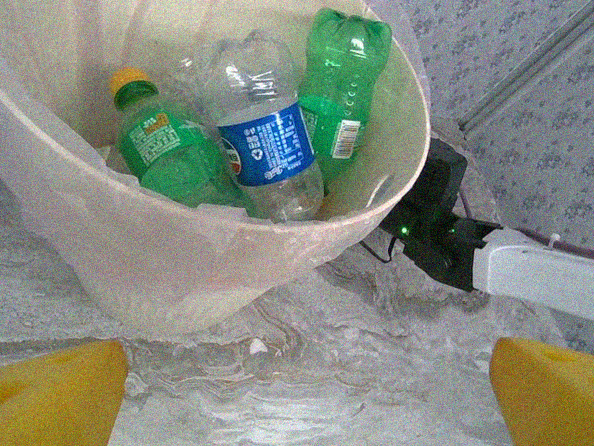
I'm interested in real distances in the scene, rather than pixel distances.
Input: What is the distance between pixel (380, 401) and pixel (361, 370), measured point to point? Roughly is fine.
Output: approx. 5 centimetres
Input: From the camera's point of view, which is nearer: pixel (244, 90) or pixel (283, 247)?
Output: pixel (283, 247)
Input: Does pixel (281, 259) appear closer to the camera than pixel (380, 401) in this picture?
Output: yes
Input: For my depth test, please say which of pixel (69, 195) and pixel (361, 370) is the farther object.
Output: pixel (361, 370)
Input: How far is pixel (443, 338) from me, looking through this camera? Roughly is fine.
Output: approx. 55 centimetres
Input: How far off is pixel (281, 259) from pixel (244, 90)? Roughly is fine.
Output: approx. 12 centimetres
